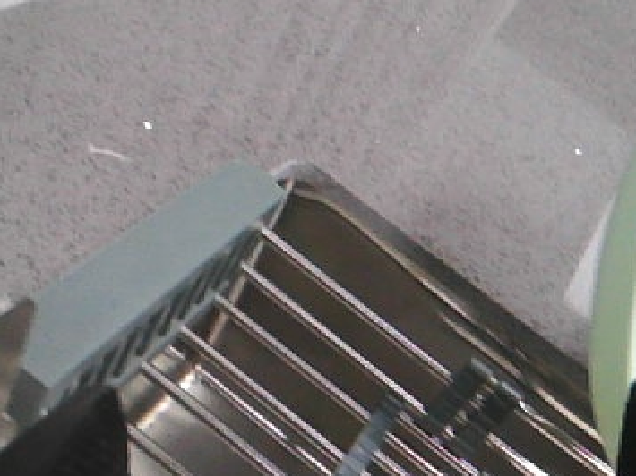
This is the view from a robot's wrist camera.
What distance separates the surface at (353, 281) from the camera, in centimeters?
About 55.6 centimeters

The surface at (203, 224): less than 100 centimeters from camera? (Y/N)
Y

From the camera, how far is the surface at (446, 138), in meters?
About 0.631 meters

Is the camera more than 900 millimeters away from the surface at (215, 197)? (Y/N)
N

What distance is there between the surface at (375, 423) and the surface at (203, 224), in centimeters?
About 15.7 centimeters

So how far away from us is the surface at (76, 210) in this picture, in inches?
About 17.5 inches

